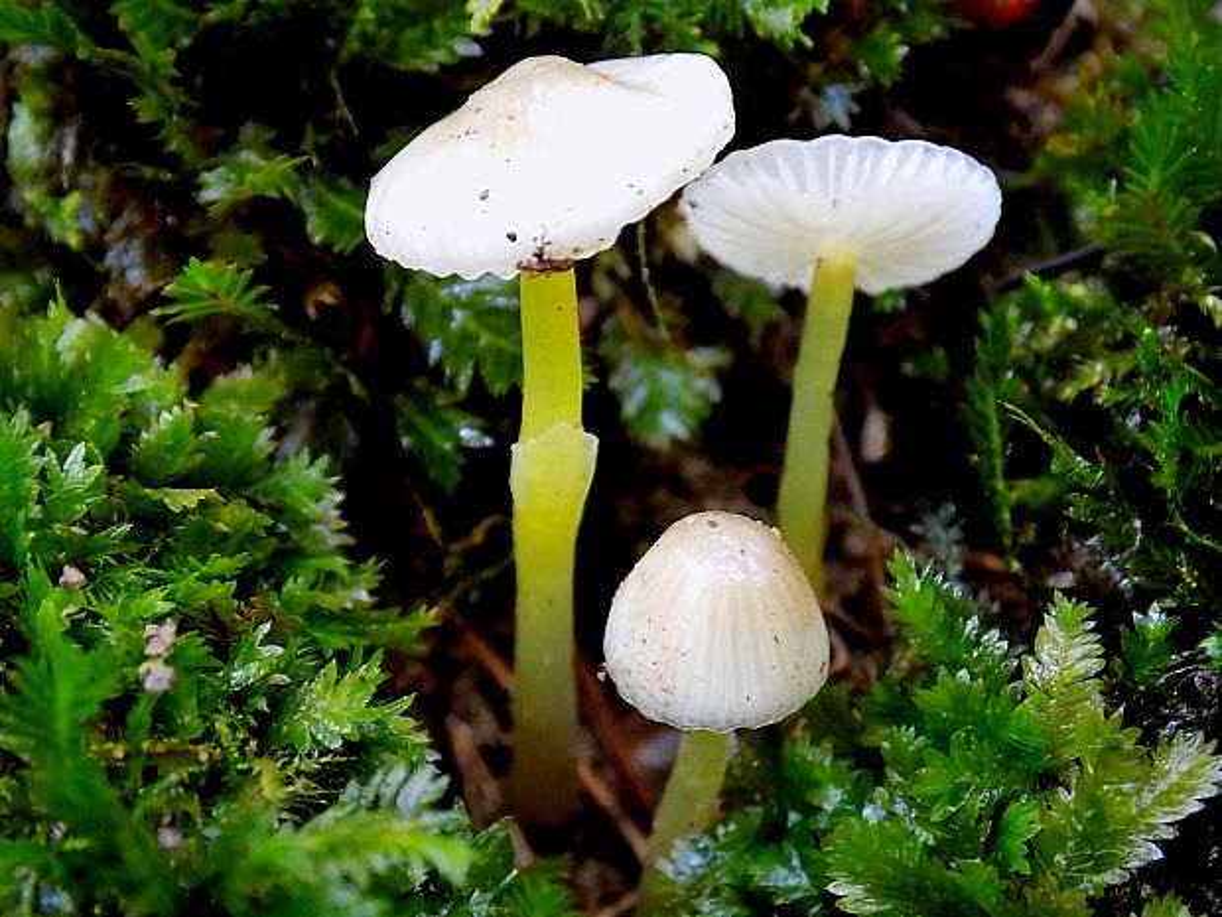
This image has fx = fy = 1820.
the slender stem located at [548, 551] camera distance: 10.6cm.
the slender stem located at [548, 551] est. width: 0.3cm.
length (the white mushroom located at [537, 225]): 3.8cm.
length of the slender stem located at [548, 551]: 3.2cm.
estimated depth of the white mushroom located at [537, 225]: 9.0cm.
